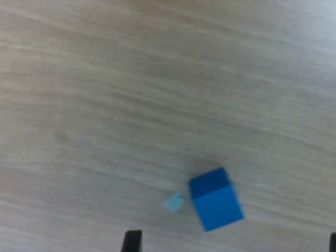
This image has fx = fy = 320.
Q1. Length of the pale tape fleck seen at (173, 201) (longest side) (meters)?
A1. 0.015m

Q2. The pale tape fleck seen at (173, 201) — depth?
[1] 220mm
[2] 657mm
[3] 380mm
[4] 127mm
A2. [1] 220mm

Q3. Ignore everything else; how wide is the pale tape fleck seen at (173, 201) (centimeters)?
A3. 1.0cm

